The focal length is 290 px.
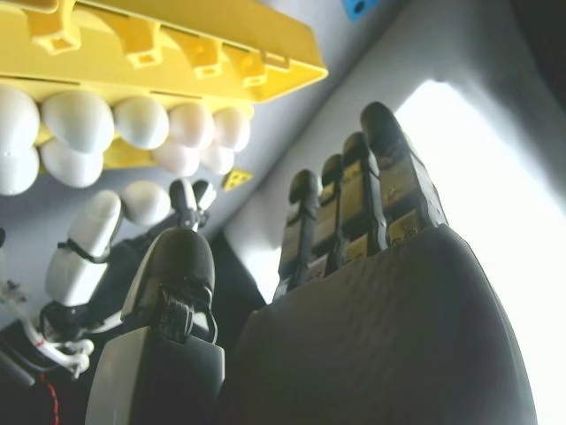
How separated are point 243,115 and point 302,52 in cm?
10.4

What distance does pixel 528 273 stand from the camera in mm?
359

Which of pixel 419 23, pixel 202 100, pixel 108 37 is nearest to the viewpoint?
pixel 108 37

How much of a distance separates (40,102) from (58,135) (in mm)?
23

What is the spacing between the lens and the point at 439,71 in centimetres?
35.2

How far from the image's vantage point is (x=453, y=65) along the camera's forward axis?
343 millimetres

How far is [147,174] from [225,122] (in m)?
0.153

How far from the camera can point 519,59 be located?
31.0 centimetres

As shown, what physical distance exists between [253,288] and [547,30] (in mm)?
651

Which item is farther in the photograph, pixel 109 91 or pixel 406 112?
pixel 406 112

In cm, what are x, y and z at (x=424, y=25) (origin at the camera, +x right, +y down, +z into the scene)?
(14.9, -24.7, 35.5)

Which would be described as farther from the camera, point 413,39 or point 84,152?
point 413,39

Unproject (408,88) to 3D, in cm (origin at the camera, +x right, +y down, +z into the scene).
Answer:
(13.6, -17.7, 37.6)

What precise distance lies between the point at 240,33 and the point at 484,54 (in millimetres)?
289

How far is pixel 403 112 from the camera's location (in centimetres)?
38.4

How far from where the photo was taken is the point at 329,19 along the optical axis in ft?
1.047

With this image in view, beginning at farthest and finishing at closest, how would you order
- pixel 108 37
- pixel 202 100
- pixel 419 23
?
pixel 419 23 > pixel 202 100 > pixel 108 37

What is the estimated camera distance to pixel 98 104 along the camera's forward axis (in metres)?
0.207

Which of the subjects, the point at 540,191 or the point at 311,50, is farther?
the point at 540,191

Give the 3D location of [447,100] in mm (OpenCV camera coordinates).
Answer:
(175, -153, 354)

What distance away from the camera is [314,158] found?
487 mm

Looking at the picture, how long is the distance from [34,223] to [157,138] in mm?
234

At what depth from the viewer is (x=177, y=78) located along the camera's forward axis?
0.240 meters
